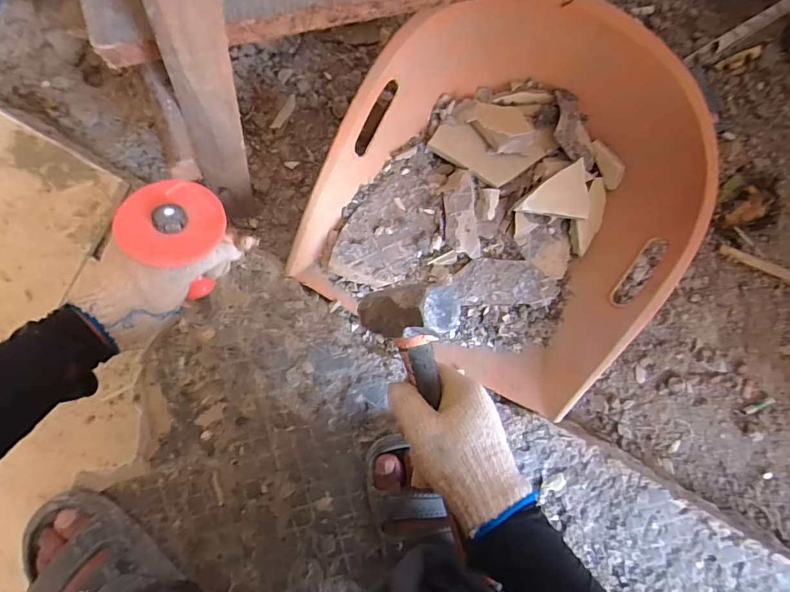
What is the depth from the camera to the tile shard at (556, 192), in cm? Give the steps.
Edge pixels: (514, 208), (589, 208)
Actual span across the view ≈ 9.0 cm
Apparent span = 589 − 514 = 75 px
Focal length ≈ 440 px
Depth = focal length × actual span / apparent span = 440 × 9.0 / 75 = 52.8 cm
